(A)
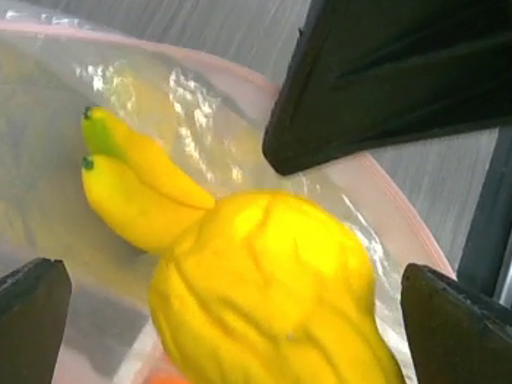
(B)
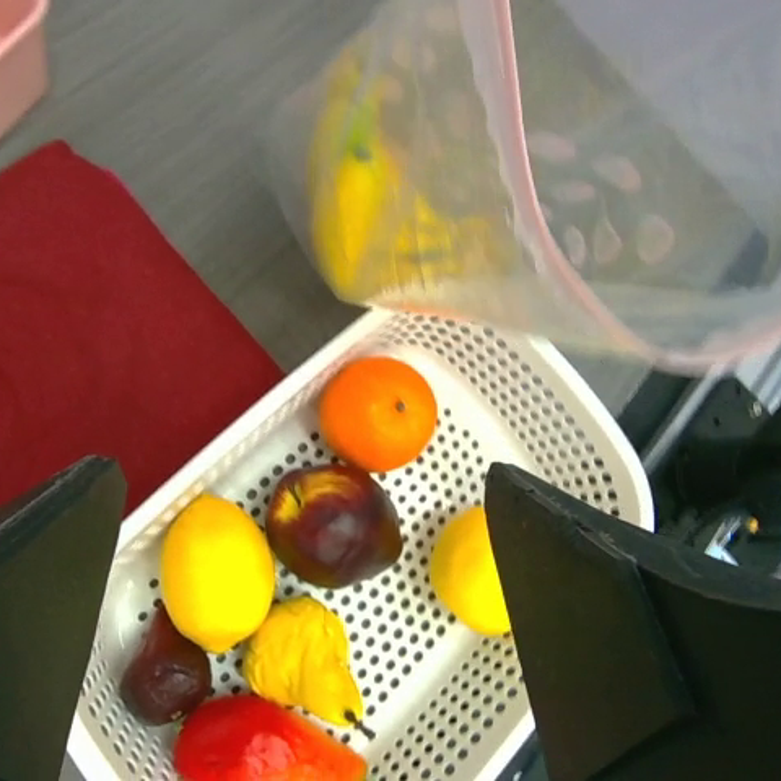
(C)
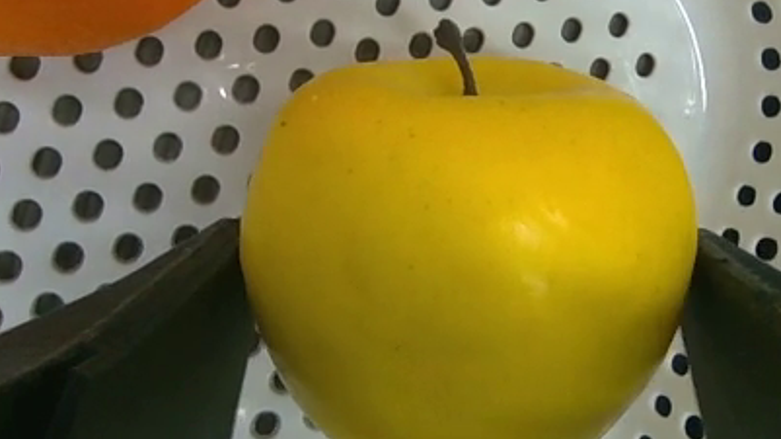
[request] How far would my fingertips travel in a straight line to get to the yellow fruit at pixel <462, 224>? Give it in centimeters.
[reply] About 5.2 cm.
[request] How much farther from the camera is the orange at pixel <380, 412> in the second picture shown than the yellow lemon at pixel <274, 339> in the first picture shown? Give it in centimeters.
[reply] 25.8 cm.
